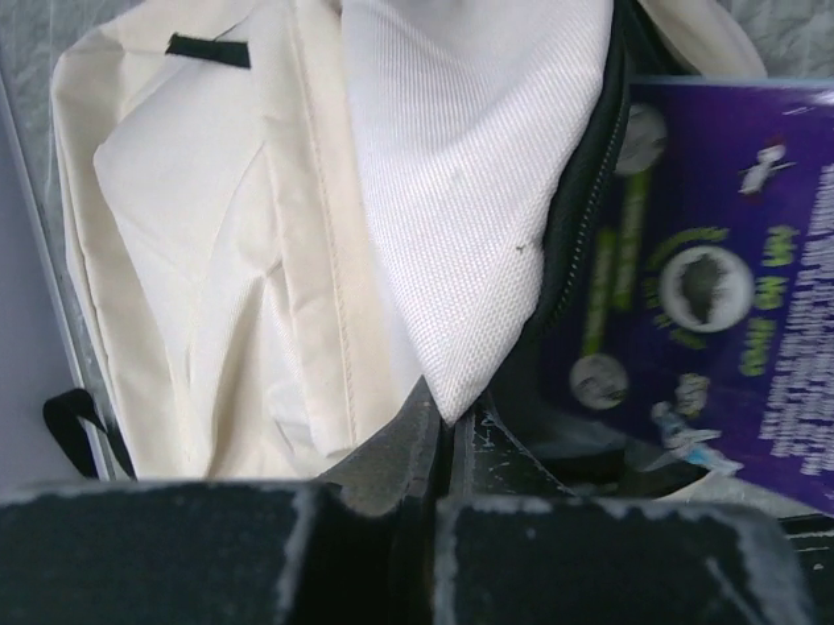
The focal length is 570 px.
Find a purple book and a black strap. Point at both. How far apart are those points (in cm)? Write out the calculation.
Purple book: pixel (800, 330), depth ≈ 17.3 cm
Black strap: pixel (70, 409), depth ≈ 47.6 cm
Difference in the image plane ≈ 45.1 cm
Depth difference = 47.6 - 17.3 = 30.3 cm
Total distance = √(difference in the image plane² + depth difference²) = √(45.1² + 30.3²) = 54.3 cm
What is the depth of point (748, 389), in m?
0.19
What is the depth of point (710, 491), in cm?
33.4
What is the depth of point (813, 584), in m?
0.32
